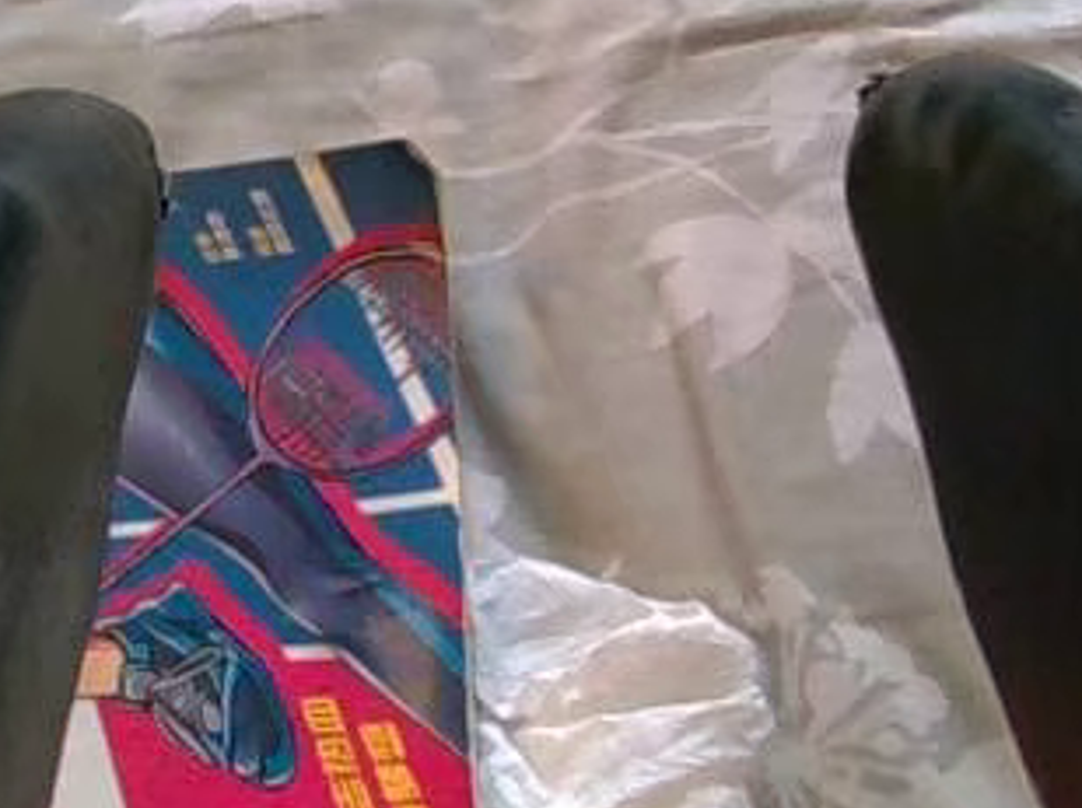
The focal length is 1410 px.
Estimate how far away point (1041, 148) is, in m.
0.076
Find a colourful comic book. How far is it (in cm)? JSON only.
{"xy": [260, 788], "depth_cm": 21.9}
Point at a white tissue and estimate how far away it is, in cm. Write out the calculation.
Pixel: (618, 701)
Edge pixels: (476, 755), (760, 744)
Size in pixels = √((760 - 476)² + (755 - 744)²) = 284 px
Real size ≈ 4.5 cm
Distance = focal length · real size / size in pixels = 1410 · 4.5 / 284 = 22.3 cm
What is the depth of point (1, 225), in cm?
6.9
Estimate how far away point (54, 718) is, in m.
0.079
